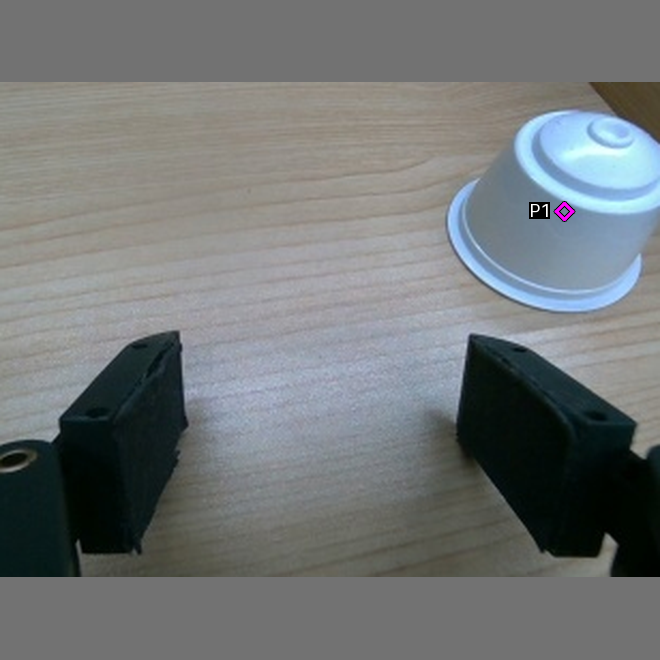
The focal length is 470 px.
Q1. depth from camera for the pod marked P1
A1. About 0.109 m from the camera.

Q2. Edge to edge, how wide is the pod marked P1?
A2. 0.042 m or so.

